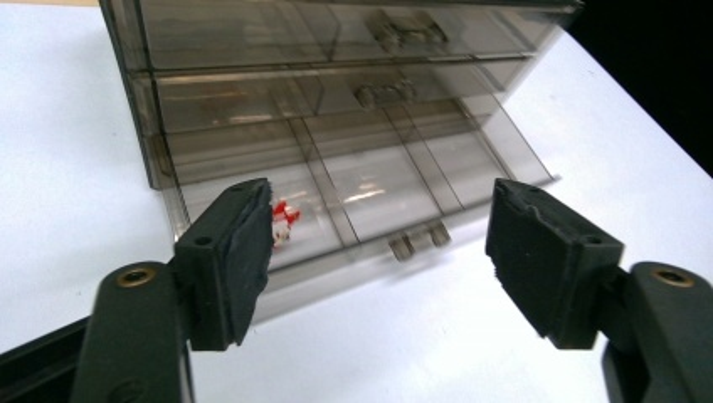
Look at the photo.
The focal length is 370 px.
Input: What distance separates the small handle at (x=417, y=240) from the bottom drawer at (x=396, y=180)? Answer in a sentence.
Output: Measured point to point, the small handle at (x=417, y=240) and the bottom drawer at (x=396, y=180) are 4.6 centimeters apart.
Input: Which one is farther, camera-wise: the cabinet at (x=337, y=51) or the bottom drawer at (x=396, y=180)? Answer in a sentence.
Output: Between the cabinet at (x=337, y=51) and the bottom drawer at (x=396, y=180), the greater distance from the camera belongs to the bottom drawer.
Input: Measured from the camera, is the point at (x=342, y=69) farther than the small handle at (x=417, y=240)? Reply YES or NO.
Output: NO
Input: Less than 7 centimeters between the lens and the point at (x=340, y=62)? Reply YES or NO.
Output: NO
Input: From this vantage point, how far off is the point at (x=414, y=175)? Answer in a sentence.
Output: The point at (x=414, y=175) appears at a camera distance of 23.6 centimeters.
